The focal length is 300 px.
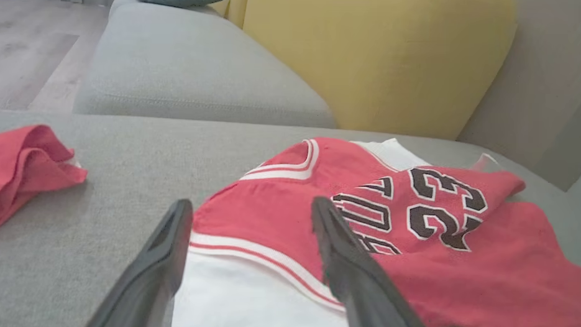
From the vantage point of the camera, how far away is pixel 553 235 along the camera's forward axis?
13.63 inches

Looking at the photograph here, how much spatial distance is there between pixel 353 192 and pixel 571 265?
243mm

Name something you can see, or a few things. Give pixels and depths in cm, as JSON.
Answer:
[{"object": "yellow backrest", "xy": [379, 38], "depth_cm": 69.3}]

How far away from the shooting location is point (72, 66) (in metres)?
1.402

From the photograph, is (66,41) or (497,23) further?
(66,41)

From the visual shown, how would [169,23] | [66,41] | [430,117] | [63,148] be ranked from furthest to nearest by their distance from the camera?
[66,41]
[169,23]
[430,117]
[63,148]

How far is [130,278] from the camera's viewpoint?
0.221 ft

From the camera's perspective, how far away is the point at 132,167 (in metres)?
0.277

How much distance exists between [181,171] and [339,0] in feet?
2.390

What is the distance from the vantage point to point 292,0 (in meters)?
1.066

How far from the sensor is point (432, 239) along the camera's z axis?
28.4cm

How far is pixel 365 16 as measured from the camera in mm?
738

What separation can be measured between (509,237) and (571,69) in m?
0.559

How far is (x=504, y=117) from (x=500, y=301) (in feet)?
2.168

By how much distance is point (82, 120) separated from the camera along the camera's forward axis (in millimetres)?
336

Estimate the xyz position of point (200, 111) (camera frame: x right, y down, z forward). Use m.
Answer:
(-0.175, -0.101, 0.580)

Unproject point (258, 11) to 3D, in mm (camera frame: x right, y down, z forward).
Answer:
(-143, -664, 1352)

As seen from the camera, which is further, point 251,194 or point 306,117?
point 306,117
